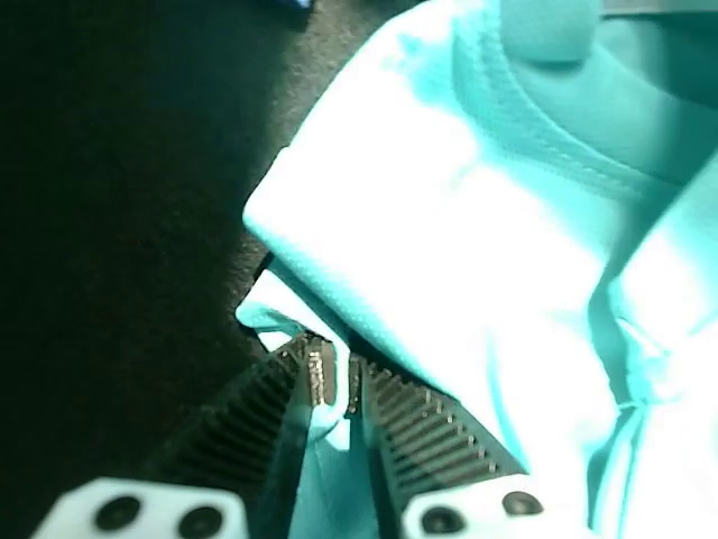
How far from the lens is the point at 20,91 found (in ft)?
0.47

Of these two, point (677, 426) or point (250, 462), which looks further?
point (677, 426)

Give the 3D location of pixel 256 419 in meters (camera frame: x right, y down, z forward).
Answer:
(-0.019, 0.030, 0.098)

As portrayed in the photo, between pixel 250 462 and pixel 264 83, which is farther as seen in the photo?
pixel 264 83

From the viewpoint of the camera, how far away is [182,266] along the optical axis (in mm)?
145

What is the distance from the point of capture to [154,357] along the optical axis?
14.9cm

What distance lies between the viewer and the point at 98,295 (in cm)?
14.8

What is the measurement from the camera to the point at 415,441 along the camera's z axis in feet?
0.31

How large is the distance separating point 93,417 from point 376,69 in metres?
0.13

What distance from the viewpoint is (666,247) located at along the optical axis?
0.403 feet

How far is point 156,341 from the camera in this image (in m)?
0.15

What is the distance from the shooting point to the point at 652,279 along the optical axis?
0.12 metres

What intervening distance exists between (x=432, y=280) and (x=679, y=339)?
0.06 m

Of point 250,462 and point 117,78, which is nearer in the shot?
point 250,462

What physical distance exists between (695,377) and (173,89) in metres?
0.15

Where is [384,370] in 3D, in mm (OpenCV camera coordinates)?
(7, 25, 121)

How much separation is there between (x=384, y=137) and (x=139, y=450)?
0.379 ft

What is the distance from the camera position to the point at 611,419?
13.0 cm

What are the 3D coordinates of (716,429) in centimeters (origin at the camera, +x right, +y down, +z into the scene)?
(8.9, 4.1, 12.5)

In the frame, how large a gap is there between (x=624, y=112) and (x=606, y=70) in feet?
0.04

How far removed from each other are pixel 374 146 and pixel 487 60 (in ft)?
0.11
